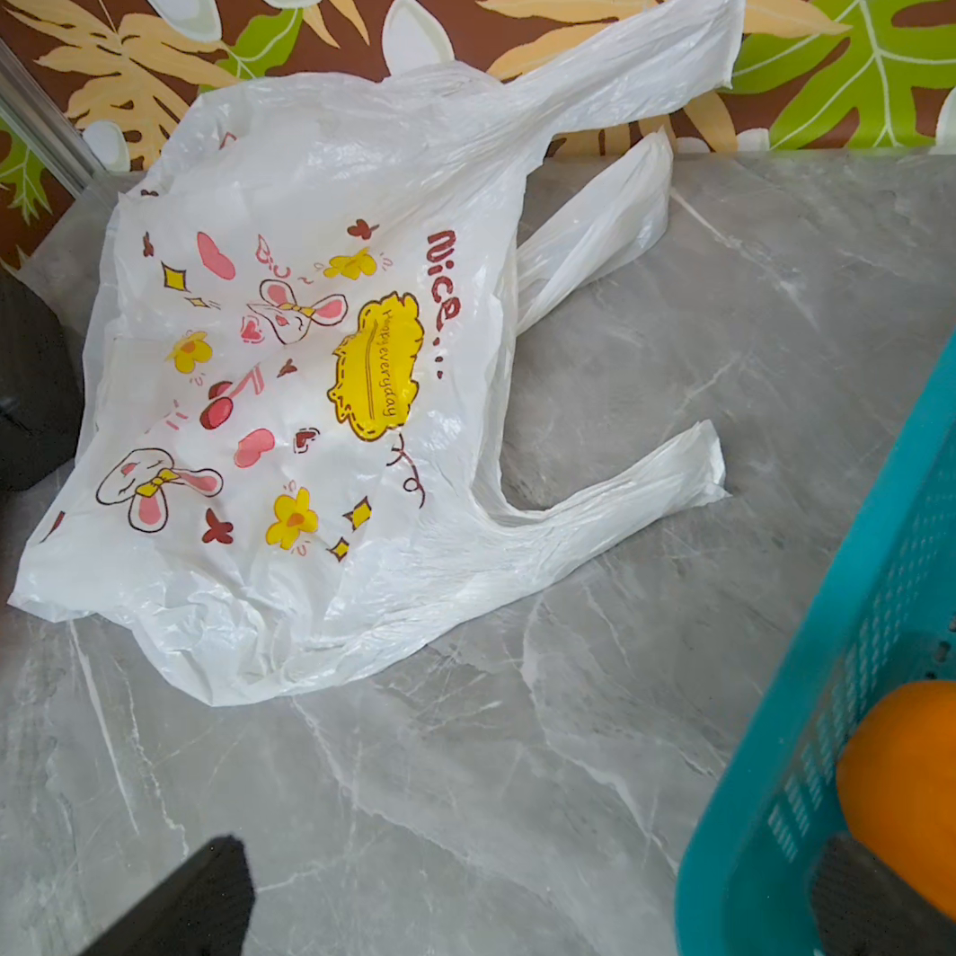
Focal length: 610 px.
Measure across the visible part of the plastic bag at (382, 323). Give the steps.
Real span ≈ 31.5 cm
Opposite edges: (331, 75), (447, 629)
Apparent span = √((447 − 331)² + (629 − 75)²) = 566 px
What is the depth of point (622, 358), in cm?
38.2
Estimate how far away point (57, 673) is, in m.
0.379
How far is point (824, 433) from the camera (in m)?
0.327
